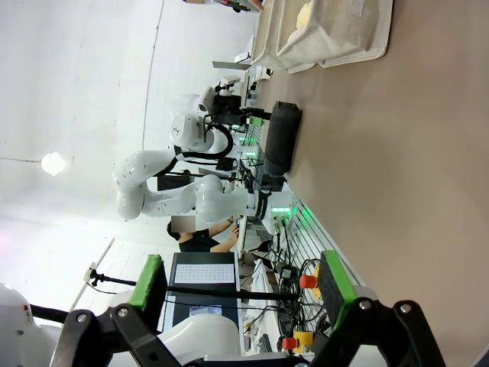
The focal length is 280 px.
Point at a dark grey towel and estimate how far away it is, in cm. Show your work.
Location: (280, 137)
Endpoints: (272, 177), (289, 102)
Span in pixels = sqrt((289 - 272)^2 + (177 - 102)^2) = 77 px
Actual span ≈ 21.5 cm
Distance from the camera = focal length * actual span / span in pixels = 280 * 21.5 / 77 = 78.2 cm
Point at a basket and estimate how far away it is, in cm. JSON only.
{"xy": [348, 34], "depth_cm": 34.5}
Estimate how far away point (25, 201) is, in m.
3.885
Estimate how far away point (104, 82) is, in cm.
393.2
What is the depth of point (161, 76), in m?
4.169
